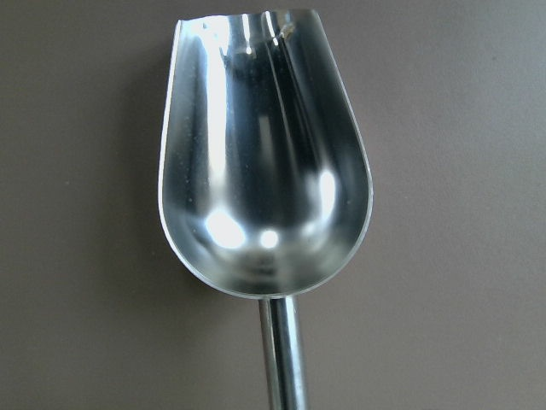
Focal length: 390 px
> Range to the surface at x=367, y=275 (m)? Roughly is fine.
0.22
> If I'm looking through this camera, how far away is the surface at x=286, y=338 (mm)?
208
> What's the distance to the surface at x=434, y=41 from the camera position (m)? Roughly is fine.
0.21
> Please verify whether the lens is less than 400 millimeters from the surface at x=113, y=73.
Yep.
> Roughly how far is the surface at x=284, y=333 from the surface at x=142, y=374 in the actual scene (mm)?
84
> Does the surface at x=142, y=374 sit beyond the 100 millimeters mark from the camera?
Yep.
